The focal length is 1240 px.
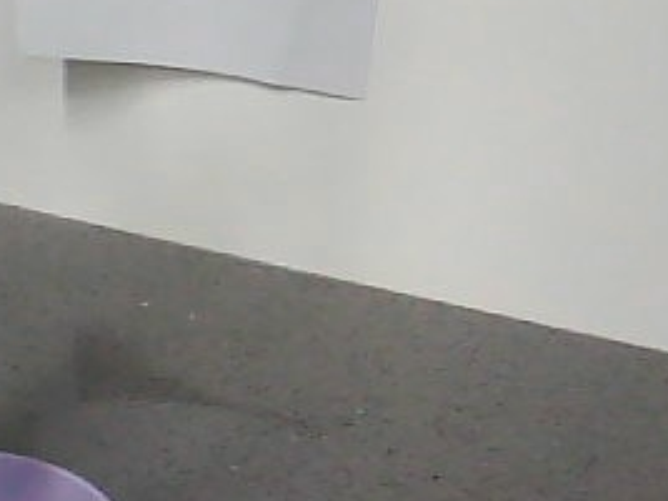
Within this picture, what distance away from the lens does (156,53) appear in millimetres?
717

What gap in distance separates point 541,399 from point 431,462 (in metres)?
0.088

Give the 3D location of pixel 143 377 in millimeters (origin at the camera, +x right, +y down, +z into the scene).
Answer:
(-96, 64, 627)

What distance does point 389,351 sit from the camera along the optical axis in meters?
0.669

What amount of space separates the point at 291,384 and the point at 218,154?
0.177 m

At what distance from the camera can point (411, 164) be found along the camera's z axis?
70.6cm

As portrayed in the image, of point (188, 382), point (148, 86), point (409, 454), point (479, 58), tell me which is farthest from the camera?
point (148, 86)

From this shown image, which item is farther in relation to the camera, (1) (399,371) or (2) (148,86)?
(2) (148,86)

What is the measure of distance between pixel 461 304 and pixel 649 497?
0.195m

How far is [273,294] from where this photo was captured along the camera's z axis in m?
0.722

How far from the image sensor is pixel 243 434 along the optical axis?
586 mm

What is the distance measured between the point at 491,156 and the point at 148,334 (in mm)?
211

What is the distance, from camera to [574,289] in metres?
0.699

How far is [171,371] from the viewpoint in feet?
2.081

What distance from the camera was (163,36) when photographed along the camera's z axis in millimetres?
712

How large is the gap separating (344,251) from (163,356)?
0.475 feet

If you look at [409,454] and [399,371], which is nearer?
[409,454]

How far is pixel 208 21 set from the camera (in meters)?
0.704

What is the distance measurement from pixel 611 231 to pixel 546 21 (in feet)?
0.389

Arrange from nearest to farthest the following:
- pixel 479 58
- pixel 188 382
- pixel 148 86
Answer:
1. pixel 188 382
2. pixel 479 58
3. pixel 148 86

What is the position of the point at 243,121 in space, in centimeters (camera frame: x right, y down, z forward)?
(-5.2, -7.5, 73.3)

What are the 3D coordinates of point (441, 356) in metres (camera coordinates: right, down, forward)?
(0.058, 0.057, 0.668)

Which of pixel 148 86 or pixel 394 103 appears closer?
pixel 394 103
